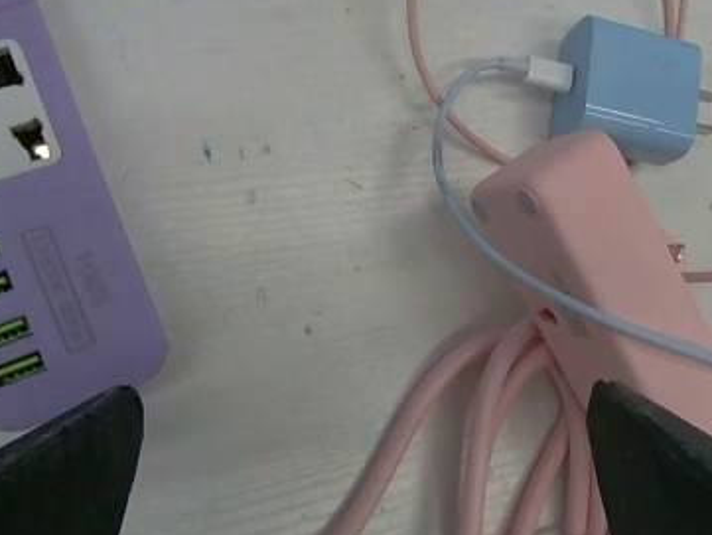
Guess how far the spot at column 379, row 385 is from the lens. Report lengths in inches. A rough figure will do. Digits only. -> 10
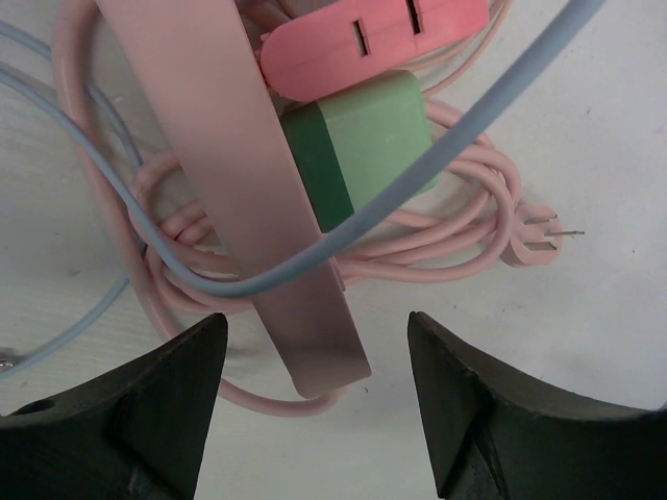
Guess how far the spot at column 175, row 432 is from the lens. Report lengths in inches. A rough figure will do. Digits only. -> 4
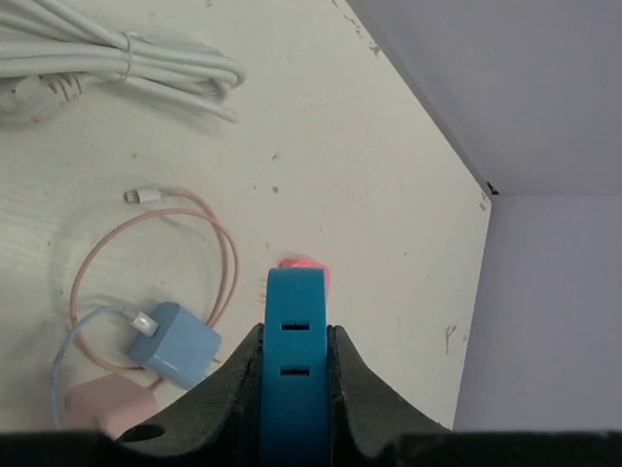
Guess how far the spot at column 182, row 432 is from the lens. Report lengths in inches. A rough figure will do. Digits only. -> 3
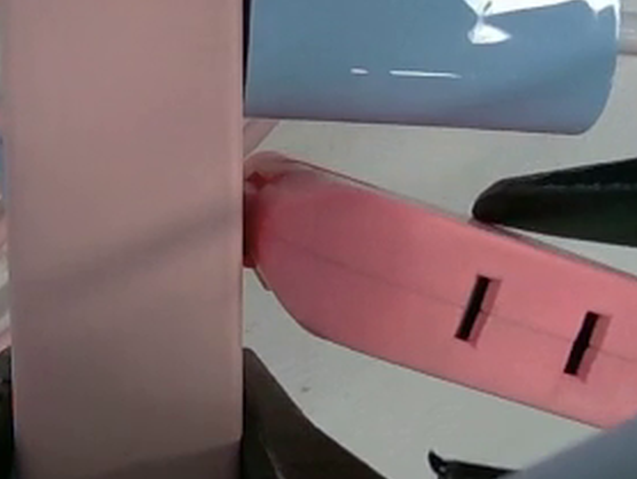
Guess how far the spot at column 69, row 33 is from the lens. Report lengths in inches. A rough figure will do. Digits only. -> 4
